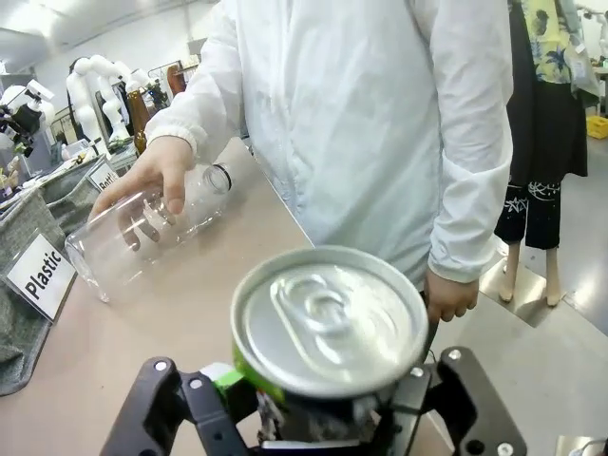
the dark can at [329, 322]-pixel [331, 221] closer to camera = The dark can at [329, 322]
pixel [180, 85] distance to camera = 4508 mm
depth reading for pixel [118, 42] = 4061 mm
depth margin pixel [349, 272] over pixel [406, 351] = 23 mm
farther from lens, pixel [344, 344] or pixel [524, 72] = Pixel [524, 72]
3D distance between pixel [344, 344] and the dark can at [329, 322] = 8 mm
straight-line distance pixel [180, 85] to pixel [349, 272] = 5257 mm
